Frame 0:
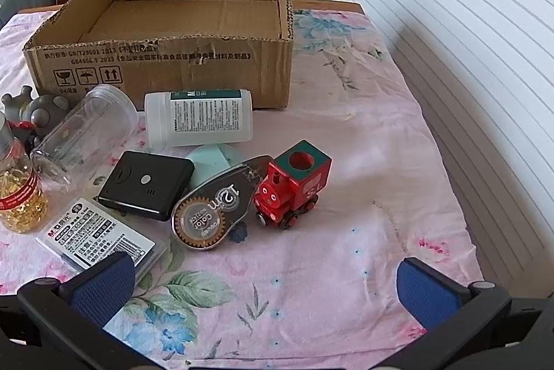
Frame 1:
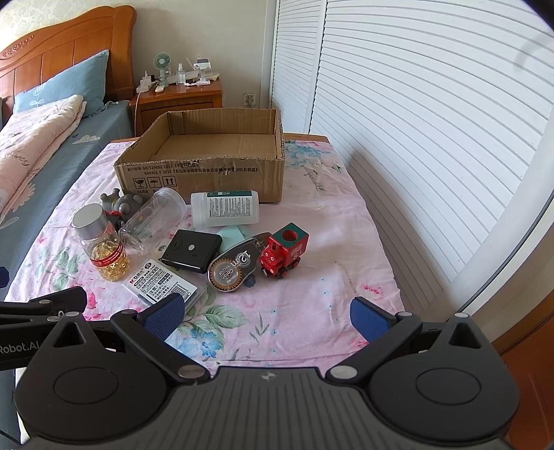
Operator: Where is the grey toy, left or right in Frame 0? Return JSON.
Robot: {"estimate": "left"}
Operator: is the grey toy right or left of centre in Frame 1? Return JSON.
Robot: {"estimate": "left"}
